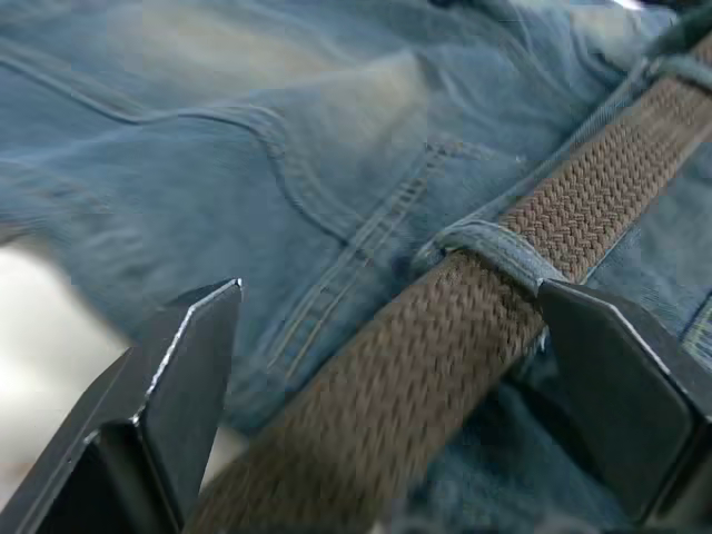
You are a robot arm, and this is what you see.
Input: How far away from the viewer does the spot at column 545, row 464 sit (centimeters)? Tell me briefly.
Output: Close to 10.3 cm.
Input: For this image, is the spot at column 426, row 392 less than 4 cm away from the camera?
Output: no
Input: What's the distance from my viewpoint to the belt at column 445, row 344 (centimeters)? Tell me briefly.
Output: It's 9.9 cm away.
Input: Looking at this photo, is the spot at column 416, row 474 or the spot at column 676, row 287 farther from where the picture was taken? Tell me briefly.
Output: The spot at column 676, row 287, by depth.
Input: How do the spot at column 533, row 387 and the spot at column 409, row 488 compare, which is closer to the camera? Tell me briefly.
Output: Going with the spot at column 409, row 488.
Input: How far into the scene is the spot at column 35, row 406, counting from the camera (centimeters)? Tell me briefly.
Output: Around 9.7 cm.
Input: Compute the norm of the vector from the belt at column 445, row 344 to the spot at column 676, row 287. (Unit: centimeters) Tell me briefly.
Output: My estimate is 9.9 cm.
